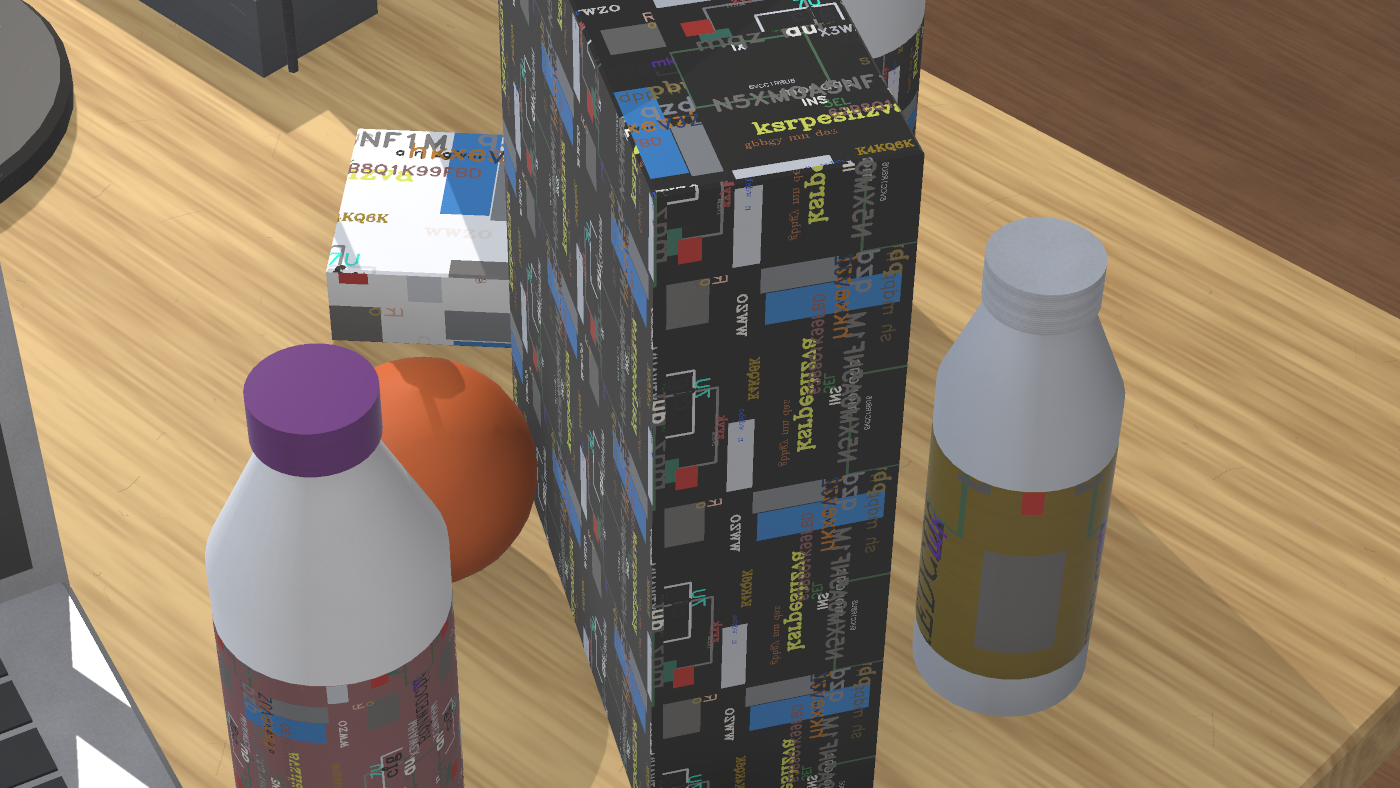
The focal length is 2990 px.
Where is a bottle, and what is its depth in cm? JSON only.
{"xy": [1020, 477], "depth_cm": 75.2}
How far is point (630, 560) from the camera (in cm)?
73.4
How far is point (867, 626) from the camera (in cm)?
74.3
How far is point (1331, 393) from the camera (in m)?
0.911
